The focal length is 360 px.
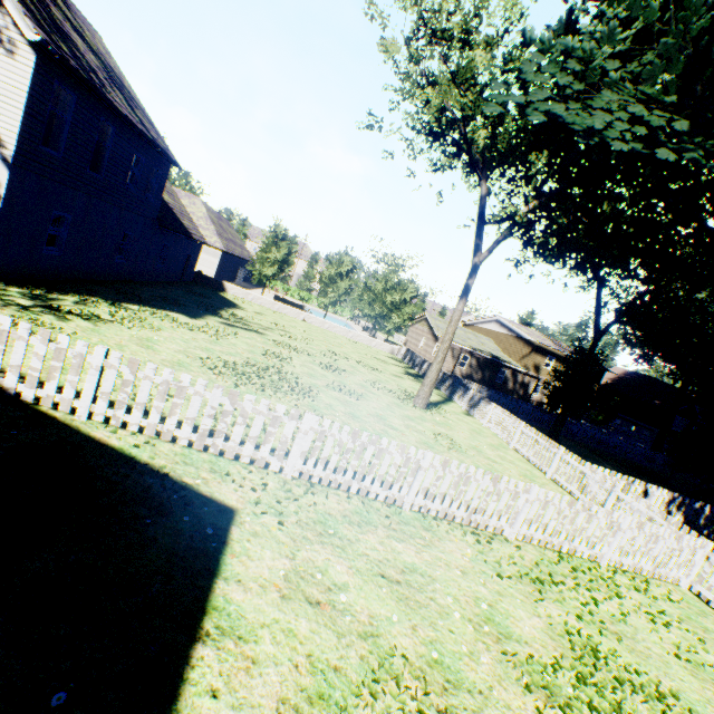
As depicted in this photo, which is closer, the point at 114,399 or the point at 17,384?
the point at 17,384

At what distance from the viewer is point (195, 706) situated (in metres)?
2.86

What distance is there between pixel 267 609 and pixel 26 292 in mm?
12645

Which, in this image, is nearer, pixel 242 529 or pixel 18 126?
pixel 242 529

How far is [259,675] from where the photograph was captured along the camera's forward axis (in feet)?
10.7

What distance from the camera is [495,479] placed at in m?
7.23

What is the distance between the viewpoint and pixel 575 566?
289 inches

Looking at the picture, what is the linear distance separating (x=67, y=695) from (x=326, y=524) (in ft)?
11.5

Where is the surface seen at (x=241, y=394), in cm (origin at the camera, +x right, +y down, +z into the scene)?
(-316, 102, 977)

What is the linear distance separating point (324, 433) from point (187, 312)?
1377 centimetres

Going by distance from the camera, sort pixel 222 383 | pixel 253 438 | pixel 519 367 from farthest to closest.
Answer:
pixel 519 367 → pixel 222 383 → pixel 253 438

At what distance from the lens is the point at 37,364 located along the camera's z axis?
5648 millimetres

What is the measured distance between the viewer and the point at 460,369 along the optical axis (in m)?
40.7

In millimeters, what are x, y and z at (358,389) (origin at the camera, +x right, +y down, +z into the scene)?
(73, 1427, 15477)

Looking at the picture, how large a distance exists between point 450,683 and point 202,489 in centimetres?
400

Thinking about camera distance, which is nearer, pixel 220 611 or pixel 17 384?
pixel 220 611

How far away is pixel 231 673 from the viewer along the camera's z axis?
10.5 feet

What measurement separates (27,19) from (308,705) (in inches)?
624

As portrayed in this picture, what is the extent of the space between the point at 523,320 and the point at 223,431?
69274 mm

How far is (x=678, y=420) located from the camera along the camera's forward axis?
5497cm

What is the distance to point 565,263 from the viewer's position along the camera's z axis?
49.9ft

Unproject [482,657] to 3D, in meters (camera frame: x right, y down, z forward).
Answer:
(1.53, 3.66, 4.34)

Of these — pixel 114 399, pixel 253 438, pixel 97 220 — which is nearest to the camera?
pixel 253 438
